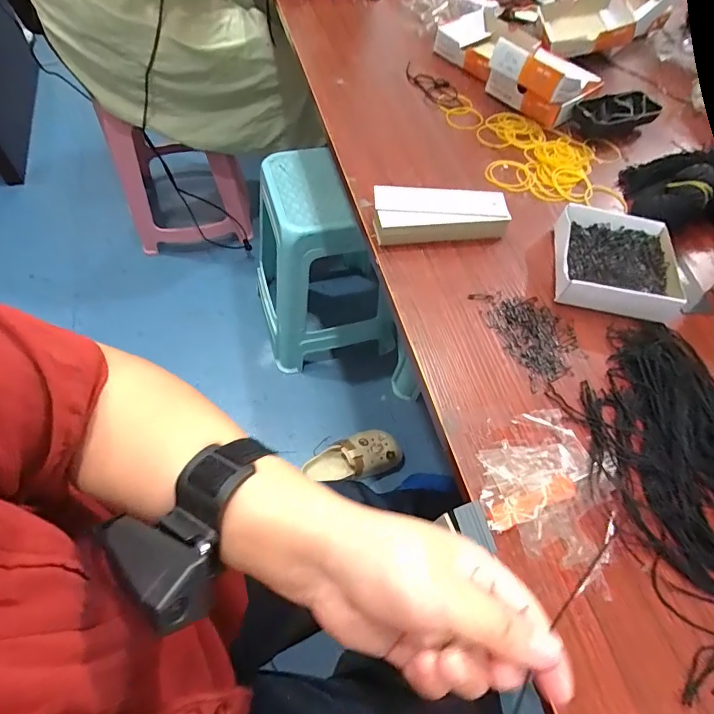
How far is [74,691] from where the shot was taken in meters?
0.19

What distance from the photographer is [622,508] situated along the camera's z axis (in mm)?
287

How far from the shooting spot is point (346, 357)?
3.866 feet

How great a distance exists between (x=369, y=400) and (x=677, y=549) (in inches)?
37.87

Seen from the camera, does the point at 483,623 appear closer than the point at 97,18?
Yes

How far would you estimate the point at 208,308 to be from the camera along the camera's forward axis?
4.591ft

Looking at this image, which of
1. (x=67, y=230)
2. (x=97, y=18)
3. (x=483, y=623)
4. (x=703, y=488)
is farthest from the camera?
(x=67, y=230)

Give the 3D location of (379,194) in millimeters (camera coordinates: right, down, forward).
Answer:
(20, -151, 396)

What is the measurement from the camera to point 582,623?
252 millimetres

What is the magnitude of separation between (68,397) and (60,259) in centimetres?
146.9

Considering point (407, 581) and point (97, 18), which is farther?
point (97, 18)

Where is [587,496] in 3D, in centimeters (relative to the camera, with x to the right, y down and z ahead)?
(15.6, 9.5, 29.1)

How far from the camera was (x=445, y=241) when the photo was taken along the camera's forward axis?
412mm

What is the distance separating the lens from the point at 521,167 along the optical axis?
19.06 inches

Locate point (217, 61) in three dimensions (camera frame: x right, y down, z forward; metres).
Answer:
(-0.297, -0.628, 0.904)

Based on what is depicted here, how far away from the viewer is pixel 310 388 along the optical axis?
4.087ft

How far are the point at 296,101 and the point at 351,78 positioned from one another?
12.76 inches

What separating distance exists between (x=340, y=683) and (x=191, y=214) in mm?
1359

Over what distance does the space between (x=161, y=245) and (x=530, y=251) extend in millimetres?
1216

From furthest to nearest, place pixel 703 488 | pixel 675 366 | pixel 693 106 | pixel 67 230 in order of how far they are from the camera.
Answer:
pixel 67 230, pixel 693 106, pixel 675 366, pixel 703 488

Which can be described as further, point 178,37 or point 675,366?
point 178,37

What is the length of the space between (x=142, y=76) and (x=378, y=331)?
76.8 centimetres

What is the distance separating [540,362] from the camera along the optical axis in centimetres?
34.9
